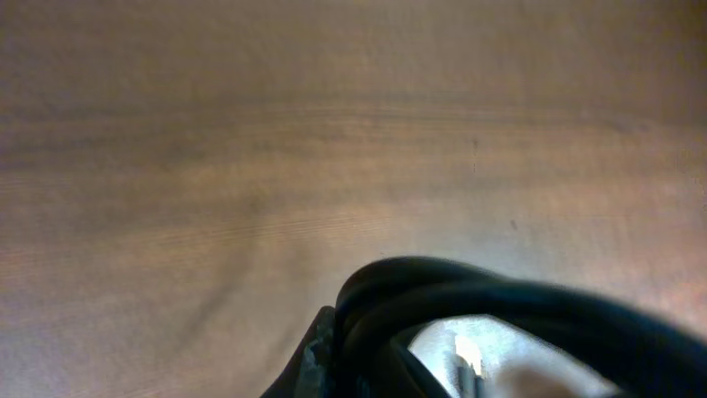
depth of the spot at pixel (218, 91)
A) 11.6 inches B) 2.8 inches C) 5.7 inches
A
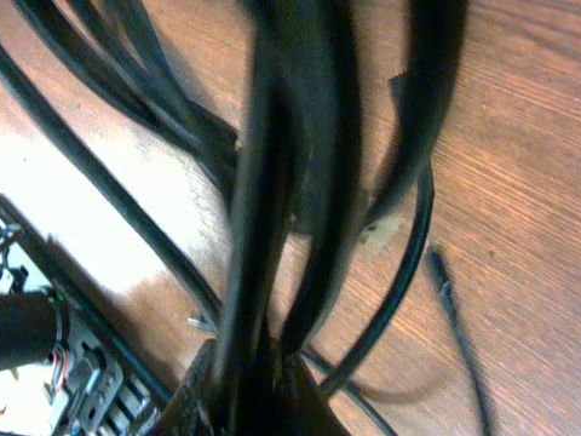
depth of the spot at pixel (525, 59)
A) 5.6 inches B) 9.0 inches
B
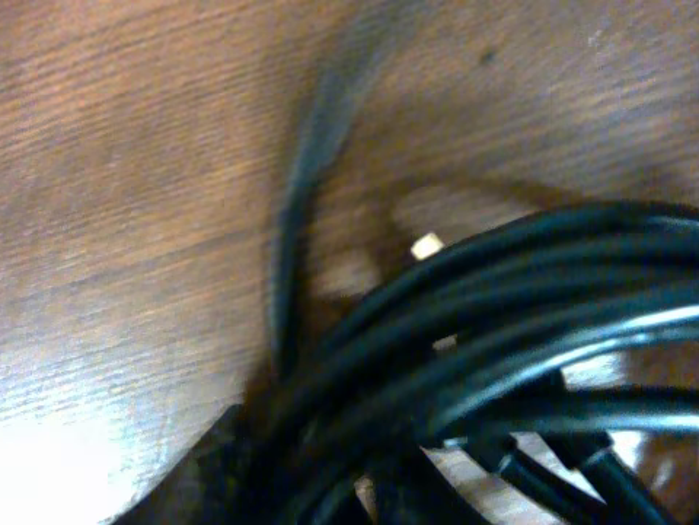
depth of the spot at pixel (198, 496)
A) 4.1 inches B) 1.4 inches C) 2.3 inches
C
